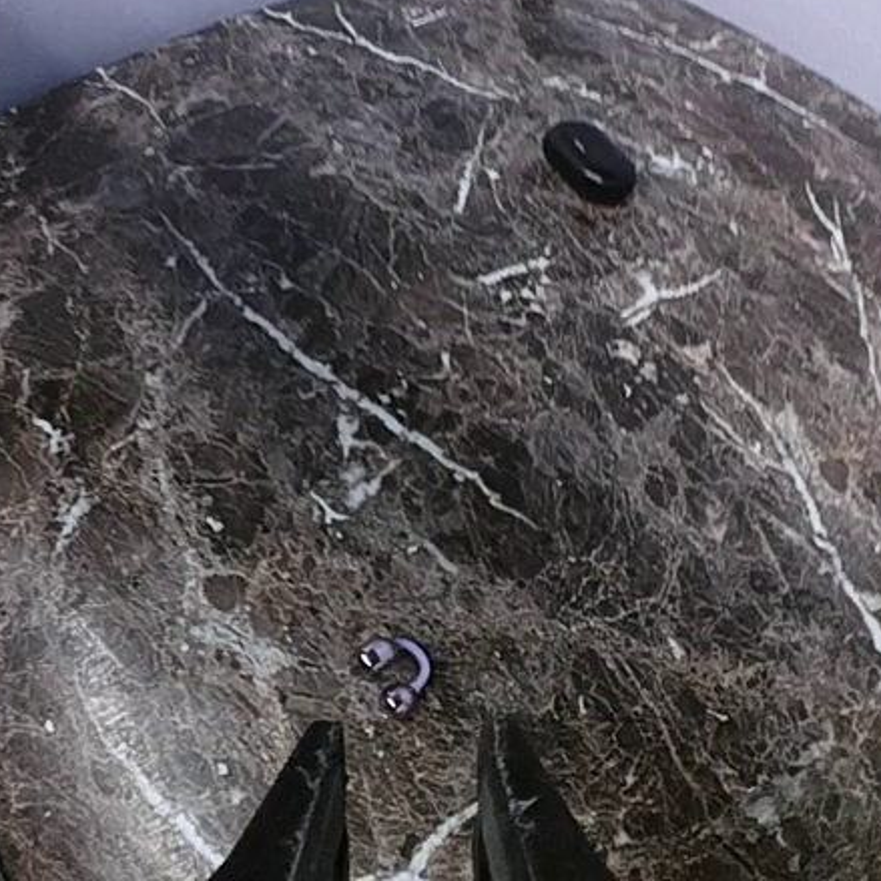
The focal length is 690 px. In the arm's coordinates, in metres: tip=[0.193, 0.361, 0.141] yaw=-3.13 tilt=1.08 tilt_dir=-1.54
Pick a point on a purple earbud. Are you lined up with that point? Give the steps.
Purple earbud: at (380, 651)
Spot straight below the gripper: (424, 799)
Gap right in the picture ≈ -0.015 m
Gap up in the picture ≈ 0.053 m
Picture right, in the arm's axes = (cos(yaw), sin(yaw)) = (cos(-3.13), sin(-3.13)) = (-1.000, -0.012)
Picture up, in the arm's axes = (-sin(yaw), cos(yaw)) = (0.012, -1.000)
Move = gap right × picture right + gap up × picture up = -0.015 × (-1.000, -0.012) + 0.053 × (0.012, -1.000) = (0.016, -0.053) m
New position = tip + move = (0.193, 0.361) + (0.016, -0.053) = (0.209, 0.308) m
Length of the move = √(0.016² + (-0.053)²) = 0.055 m
Lined up (within 0.02 m)? 0.055 ≥ 0.02, so no
